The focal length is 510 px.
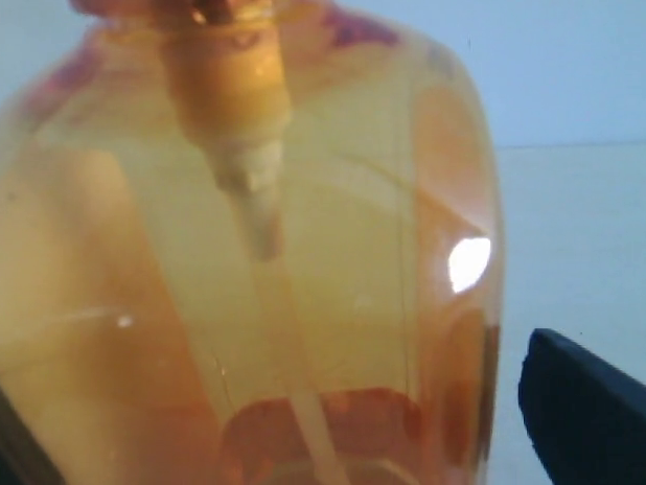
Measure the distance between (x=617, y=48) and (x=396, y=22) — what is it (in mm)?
178

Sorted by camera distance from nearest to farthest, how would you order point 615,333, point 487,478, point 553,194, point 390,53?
point 487,478 → point 615,333 → point 553,194 → point 390,53

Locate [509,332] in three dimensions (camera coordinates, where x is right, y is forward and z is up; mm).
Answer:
(103, 288, -50)

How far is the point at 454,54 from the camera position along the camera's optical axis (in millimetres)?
437

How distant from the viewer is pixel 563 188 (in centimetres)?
40.8

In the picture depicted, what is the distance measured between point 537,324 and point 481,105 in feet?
0.784

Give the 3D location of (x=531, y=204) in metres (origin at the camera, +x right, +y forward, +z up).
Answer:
(0.159, 0.395, 0.029)

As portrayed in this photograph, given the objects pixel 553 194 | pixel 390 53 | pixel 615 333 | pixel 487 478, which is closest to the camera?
pixel 487 478

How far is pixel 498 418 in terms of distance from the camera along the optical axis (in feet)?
0.804

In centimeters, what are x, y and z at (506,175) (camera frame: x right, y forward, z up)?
(15.5, 43.7, 5.7)

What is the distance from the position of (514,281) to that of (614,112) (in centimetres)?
22.6

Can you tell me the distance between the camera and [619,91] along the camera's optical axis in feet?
1.421

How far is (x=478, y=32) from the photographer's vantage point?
42.2 cm

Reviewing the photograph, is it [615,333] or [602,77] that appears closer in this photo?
[615,333]

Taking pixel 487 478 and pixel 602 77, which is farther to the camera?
pixel 602 77

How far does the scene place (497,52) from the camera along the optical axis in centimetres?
42.9

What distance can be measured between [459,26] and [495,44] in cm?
3.4

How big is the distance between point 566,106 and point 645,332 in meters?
0.242

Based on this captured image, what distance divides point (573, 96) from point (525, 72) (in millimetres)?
47

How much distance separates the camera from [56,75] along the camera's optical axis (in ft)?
1.617

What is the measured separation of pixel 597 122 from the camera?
1.484ft

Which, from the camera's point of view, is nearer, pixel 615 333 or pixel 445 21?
pixel 615 333

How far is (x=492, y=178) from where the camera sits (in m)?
0.438
